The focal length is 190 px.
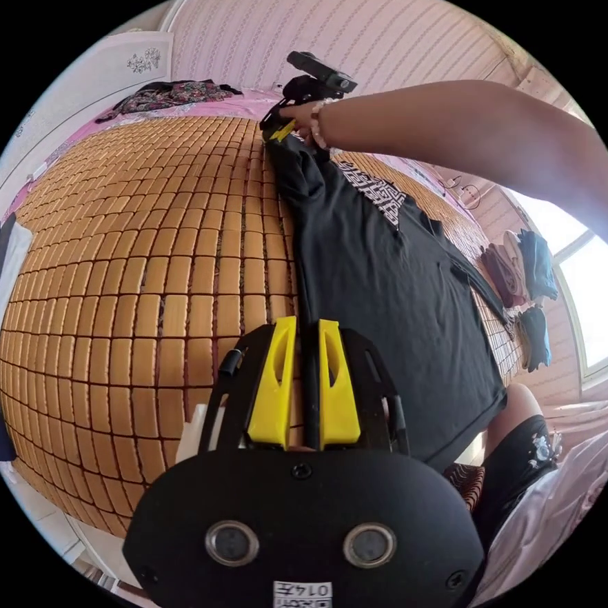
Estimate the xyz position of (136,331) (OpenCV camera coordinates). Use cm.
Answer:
(-16.9, 2.5, 15.2)

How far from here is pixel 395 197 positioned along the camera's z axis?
512 mm

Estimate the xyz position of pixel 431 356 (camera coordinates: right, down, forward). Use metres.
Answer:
(0.216, 0.085, 0.279)

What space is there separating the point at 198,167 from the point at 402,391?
1.689 feet

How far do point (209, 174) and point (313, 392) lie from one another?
389 mm

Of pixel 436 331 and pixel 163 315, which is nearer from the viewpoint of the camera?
pixel 163 315

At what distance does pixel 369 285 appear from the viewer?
0.948 feet

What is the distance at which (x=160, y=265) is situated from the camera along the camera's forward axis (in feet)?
0.618

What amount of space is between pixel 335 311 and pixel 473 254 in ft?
2.926

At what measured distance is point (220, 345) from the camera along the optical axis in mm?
179

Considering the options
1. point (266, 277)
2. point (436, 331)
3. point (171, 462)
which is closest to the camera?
point (171, 462)

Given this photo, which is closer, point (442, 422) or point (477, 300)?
point (442, 422)

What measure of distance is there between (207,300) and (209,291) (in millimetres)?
12

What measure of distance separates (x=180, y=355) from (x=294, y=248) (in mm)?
192

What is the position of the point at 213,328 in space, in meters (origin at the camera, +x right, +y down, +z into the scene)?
(-0.092, 0.024, 0.184)

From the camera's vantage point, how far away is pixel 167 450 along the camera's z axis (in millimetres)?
117

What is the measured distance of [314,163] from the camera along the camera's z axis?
34.8 cm

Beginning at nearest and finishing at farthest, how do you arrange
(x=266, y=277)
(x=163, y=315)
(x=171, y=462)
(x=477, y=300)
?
(x=171, y=462), (x=163, y=315), (x=266, y=277), (x=477, y=300)

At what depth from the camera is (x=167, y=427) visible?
0.128 meters

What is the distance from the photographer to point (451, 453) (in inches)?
8.19

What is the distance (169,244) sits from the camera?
202 millimetres

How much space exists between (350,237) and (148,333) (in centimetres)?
32.2

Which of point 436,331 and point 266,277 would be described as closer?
point 266,277
